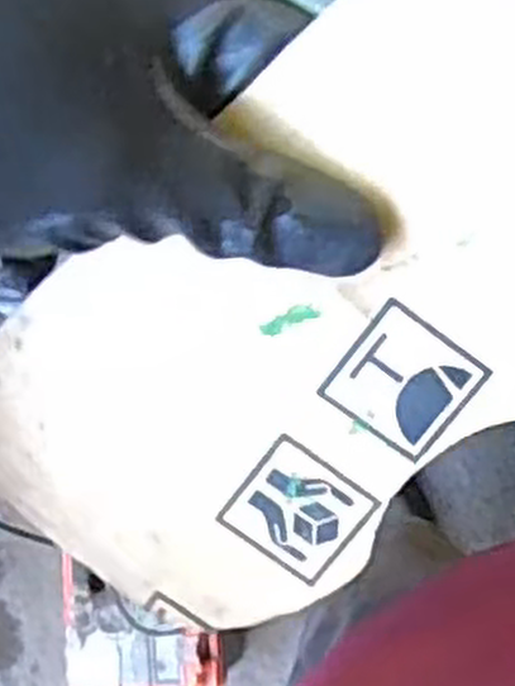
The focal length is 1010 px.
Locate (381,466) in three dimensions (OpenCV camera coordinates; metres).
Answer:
(0.035, 0.035, 0.286)

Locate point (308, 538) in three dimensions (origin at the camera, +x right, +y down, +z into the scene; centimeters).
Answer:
(1.5, 5.8, 29.5)

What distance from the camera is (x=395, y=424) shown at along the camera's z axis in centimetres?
28.2

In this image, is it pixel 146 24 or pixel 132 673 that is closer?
pixel 146 24

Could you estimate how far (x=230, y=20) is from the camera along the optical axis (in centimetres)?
24.7

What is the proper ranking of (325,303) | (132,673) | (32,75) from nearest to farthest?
(32,75) < (325,303) < (132,673)

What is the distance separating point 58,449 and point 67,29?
120mm

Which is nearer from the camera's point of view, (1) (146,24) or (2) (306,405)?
(1) (146,24)

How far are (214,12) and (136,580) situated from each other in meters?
0.16

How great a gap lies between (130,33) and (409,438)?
128 millimetres

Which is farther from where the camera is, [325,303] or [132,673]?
[132,673]

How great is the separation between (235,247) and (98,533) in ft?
0.35

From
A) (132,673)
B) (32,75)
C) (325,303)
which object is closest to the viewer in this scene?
(32,75)

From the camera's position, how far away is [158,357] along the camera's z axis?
0.946 ft

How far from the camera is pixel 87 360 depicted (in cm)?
29.0

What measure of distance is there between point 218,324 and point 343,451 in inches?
1.98

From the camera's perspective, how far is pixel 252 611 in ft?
0.99

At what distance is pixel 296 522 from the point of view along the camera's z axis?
29.5 cm

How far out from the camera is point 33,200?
0.771 ft

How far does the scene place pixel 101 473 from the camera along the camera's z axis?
11.80 inches

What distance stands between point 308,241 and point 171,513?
0.10 metres

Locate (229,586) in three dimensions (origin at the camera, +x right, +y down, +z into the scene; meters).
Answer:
(-0.008, 0.073, 0.303)

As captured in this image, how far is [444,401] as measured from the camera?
0.915 ft
